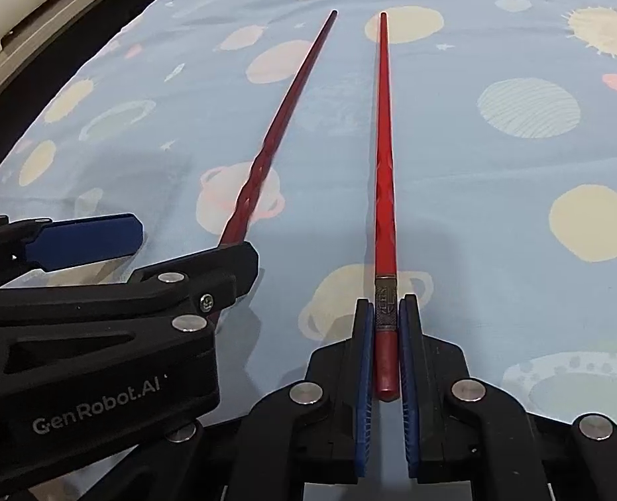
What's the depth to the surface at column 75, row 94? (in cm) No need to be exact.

It's roughly 34cm from the lens.

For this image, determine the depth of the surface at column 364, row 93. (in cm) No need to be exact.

Estimated at 20cm.

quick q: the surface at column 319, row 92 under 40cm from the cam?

yes

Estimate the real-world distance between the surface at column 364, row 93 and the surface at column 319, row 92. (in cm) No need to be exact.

Just about 3cm.

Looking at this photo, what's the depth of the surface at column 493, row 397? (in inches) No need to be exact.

That's 3in.

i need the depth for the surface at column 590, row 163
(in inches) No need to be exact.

The camera is 5in from the surface at column 590, row 163.

